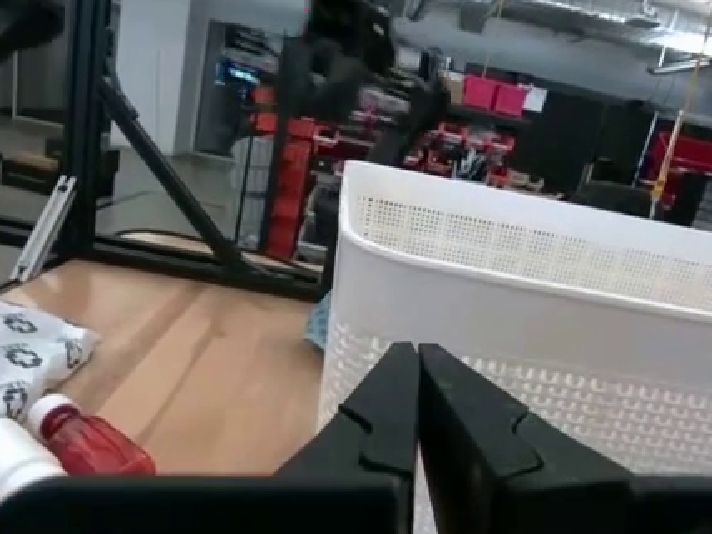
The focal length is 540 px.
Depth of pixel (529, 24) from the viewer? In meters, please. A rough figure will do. 4.06
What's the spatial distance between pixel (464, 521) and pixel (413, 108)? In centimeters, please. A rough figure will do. 46
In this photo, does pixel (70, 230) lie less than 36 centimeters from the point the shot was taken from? Nope
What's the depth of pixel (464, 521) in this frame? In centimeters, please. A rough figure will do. 7
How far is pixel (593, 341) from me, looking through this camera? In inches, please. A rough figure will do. 6
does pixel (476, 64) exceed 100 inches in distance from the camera Yep
